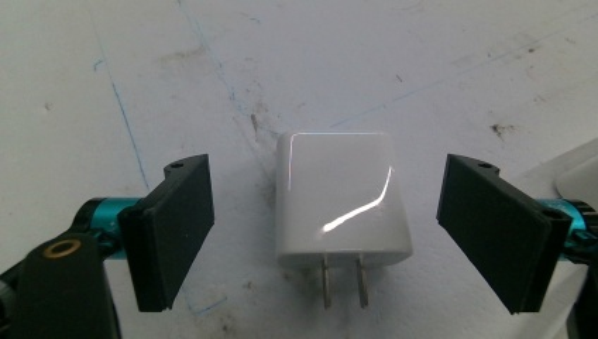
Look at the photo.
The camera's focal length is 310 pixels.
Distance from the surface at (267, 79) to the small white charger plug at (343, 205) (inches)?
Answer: 3.7 inches
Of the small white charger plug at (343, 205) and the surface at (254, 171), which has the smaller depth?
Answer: the small white charger plug at (343, 205)
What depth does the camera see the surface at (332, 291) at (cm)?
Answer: 12.0 centimeters
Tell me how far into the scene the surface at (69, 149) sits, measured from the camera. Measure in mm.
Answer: 144 millimeters
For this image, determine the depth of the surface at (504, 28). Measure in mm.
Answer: 201 millimeters
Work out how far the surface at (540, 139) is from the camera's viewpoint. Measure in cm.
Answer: 16.0 centimeters
